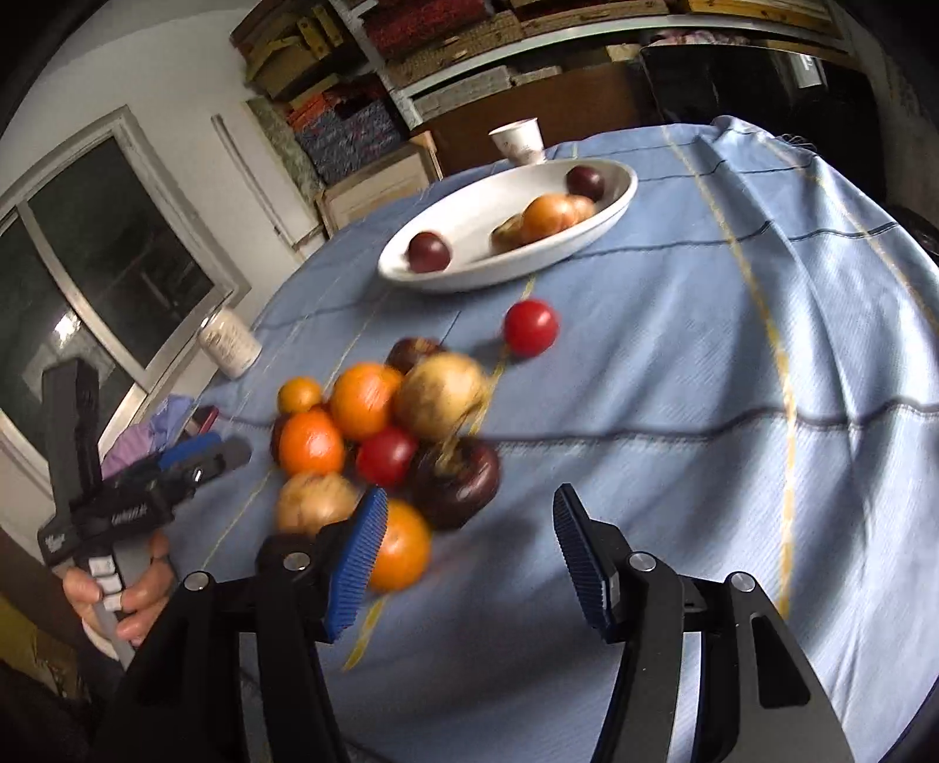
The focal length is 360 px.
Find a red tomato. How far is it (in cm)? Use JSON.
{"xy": [529, 327], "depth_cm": 18.8}
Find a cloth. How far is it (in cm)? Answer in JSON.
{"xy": [735, 393], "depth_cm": 13.0}
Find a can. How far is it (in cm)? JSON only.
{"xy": [229, 343], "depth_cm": 38.2}
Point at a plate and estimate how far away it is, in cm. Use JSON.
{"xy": [464, 218], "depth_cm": 38.7}
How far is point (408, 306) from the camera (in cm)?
31.1
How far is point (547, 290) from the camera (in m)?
0.240
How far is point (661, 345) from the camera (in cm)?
16.8
